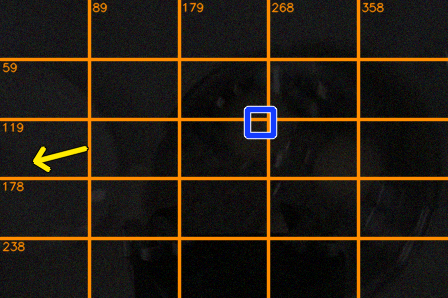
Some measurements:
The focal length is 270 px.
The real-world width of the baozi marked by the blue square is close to 75 mm.
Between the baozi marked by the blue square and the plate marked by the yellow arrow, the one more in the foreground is the baozi.
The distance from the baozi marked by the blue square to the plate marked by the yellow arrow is 377 mm.
